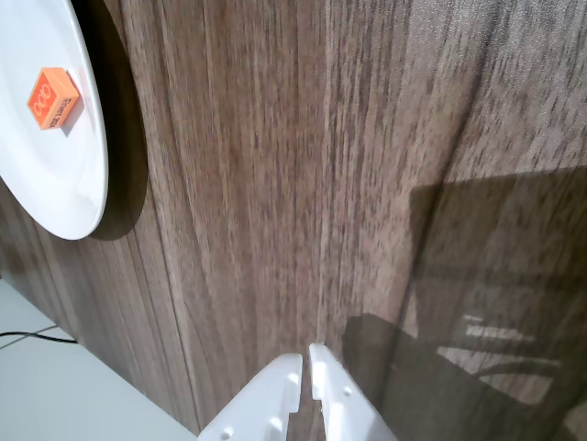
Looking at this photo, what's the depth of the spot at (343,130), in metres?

0.111 m

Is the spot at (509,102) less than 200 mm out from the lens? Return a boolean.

True

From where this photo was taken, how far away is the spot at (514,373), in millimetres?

111 mm

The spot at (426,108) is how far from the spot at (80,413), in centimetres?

40.4 cm

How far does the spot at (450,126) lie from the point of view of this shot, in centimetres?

9.2 cm

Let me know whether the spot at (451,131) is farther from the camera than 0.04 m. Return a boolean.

True

